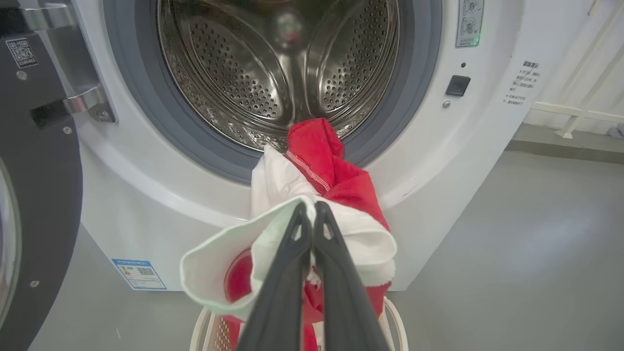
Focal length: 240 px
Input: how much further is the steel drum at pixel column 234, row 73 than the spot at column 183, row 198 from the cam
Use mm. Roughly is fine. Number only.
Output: 225
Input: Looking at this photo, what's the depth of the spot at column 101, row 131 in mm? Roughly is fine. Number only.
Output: 276
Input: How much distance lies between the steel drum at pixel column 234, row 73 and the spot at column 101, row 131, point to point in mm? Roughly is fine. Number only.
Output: 372
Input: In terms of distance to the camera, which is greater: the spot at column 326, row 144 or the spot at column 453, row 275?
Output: spot at column 453, row 275
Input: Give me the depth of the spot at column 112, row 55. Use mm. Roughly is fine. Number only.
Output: 231
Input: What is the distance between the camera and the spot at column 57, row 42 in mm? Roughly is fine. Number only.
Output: 199
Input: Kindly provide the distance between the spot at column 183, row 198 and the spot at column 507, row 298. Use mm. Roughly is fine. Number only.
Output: 777
